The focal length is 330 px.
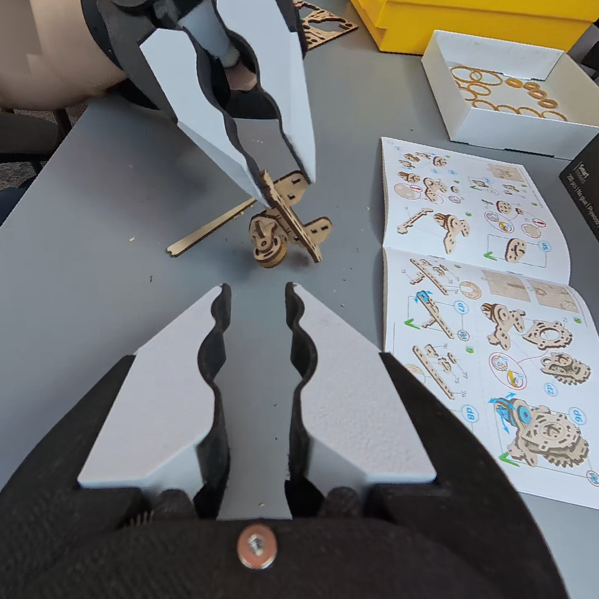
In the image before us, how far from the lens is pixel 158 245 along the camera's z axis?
222 millimetres

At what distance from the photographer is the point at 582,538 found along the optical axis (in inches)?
6.77

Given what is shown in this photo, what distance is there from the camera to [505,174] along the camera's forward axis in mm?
342

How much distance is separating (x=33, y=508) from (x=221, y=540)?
0.04 metres

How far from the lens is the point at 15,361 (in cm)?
16.0

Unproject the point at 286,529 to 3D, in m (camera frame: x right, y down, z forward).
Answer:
(-0.002, 0.036, 0.051)

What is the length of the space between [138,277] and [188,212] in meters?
0.07

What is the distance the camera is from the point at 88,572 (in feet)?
0.14

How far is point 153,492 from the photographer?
0.193ft

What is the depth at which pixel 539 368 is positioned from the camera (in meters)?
0.22

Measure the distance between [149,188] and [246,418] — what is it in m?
0.19

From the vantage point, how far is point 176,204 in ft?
0.81

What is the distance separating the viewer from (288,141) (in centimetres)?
16.6

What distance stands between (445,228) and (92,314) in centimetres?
25.5

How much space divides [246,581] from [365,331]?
17.9cm

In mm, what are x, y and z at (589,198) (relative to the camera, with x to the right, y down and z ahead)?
(249, -87, 325)

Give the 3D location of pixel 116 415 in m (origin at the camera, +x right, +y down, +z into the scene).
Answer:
(-0.042, 0.026, 0.070)
